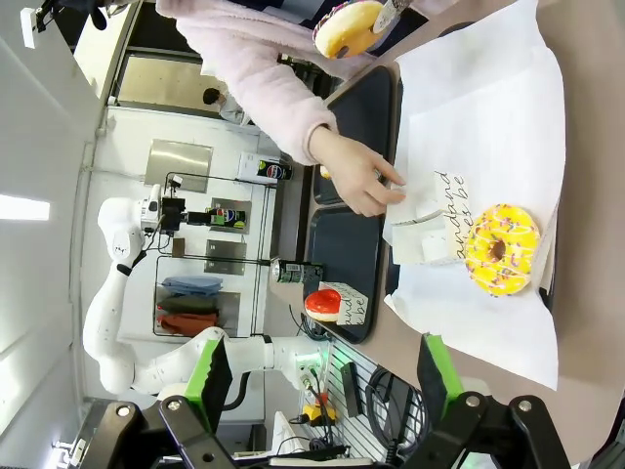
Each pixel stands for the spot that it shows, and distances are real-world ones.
direct distance the spot at pixel (142, 348)–the spot at pixel (229, 319)	0.91 meters
more remote of the spot at pixel (155, 418) and the spot at pixel (229, 319)	the spot at pixel (229, 319)
the spot at pixel (263, 236) distance from viewpoint	3.28 meters
true distance the spot at pixel (263, 236) to the spot at pixel (102, 303)	2.44 meters
the spot at pixel (402, 72) camera distance	0.50 meters
the spot at pixel (142, 348) distance from lens	3.04 meters
farther object (the spot at pixel (157, 147) | the spot at pixel (102, 303))	the spot at pixel (157, 147)
real distance the spot at pixel (402, 72) to the spot at pixel (155, 418)	0.56 meters
